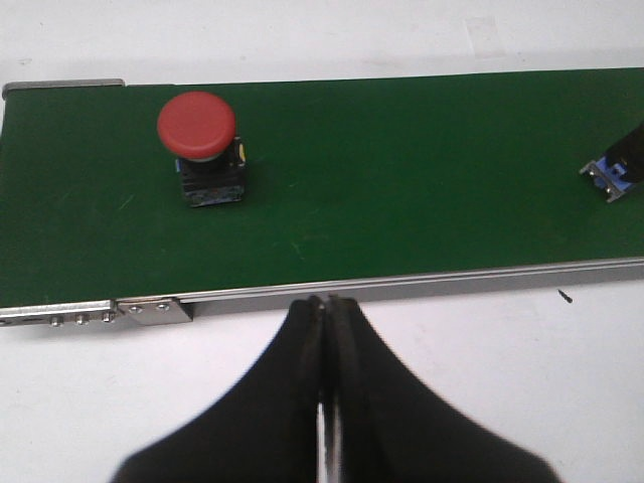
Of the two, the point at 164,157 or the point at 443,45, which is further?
the point at 443,45

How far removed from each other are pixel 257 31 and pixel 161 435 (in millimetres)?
343

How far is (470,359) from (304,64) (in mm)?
285

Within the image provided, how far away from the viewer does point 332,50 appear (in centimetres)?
45.7

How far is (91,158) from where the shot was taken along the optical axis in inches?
12.65

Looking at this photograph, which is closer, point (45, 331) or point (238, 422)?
point (238, 422)

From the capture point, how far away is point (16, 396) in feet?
1.086

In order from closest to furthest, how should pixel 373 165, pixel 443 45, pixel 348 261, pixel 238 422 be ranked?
pixel 238 422
pixel 348 261
pixel 373 165
pixel 443 45

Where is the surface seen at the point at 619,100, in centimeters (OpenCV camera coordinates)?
(22.2, -9.1, 37.5)

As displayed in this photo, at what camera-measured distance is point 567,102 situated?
0.370 m

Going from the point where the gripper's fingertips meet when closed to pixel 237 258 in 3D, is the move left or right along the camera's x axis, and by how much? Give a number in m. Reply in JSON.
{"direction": "left", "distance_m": 0.052}

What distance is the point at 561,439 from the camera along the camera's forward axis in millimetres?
353

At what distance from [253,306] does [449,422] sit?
0.314m

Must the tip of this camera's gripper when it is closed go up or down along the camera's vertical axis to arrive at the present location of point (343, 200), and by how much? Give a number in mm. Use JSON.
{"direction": "up", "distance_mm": 46}

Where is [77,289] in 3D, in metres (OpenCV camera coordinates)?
(-0.142, 0.040, 0.290)

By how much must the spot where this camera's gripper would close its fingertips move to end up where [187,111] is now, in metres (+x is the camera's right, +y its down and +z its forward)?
(-0.068, -0.088, 0.134)

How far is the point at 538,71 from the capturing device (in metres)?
0.378

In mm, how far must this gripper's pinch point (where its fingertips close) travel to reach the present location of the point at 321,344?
26

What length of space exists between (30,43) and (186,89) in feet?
0.613

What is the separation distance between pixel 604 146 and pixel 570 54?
0.546 ft

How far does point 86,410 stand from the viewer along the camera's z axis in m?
0.332

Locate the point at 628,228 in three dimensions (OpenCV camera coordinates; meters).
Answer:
(0.205, 0.005, 0.336)

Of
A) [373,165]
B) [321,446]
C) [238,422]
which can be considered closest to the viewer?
[238,422]

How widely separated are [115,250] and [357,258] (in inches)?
5.81

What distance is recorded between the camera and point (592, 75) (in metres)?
0.381

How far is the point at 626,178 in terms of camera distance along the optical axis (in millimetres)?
321

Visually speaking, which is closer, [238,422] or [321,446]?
[238,422]
